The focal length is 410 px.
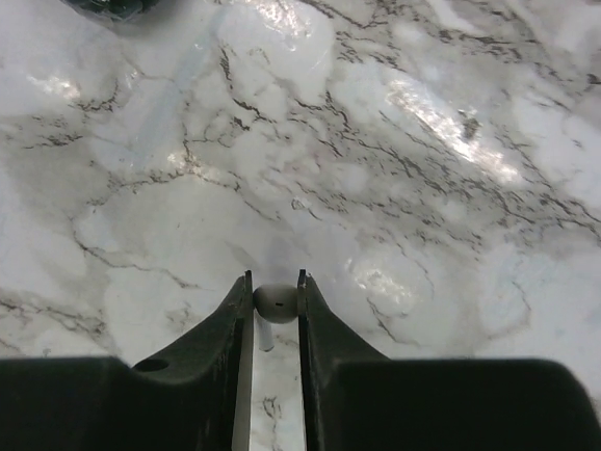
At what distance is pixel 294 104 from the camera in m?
0.149

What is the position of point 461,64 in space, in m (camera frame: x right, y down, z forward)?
(0.056, -0.056, 0.143)

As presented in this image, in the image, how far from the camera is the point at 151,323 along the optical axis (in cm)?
18.1

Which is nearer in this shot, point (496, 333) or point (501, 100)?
point (501, 100)

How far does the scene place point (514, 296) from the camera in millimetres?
171

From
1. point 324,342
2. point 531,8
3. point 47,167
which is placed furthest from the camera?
point 47,167

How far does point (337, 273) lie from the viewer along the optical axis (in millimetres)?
170

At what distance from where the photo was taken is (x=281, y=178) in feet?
0.518

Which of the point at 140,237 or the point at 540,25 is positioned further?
the point at 140,237

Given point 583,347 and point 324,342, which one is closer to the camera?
point 324,342

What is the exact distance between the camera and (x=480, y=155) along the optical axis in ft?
0.501

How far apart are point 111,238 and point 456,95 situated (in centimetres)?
14.6

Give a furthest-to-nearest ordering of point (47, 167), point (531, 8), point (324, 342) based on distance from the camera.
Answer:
point (47, 167) → point (531, 8) → point (324, 342)

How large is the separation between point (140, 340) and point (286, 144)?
0.111 meters

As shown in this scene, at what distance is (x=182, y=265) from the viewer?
0.561 feet

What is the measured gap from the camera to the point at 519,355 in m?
0.181

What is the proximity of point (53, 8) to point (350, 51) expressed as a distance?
0.105m

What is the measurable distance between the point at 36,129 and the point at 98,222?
42mm

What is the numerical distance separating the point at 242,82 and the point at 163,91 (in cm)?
2.9

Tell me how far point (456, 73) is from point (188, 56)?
0.095 m

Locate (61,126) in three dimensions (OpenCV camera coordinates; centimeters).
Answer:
(-9.1, -3.8, 15.4)

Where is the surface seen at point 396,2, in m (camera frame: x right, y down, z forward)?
(0.032, -0.075, 0.137)

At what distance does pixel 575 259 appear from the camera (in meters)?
0.165
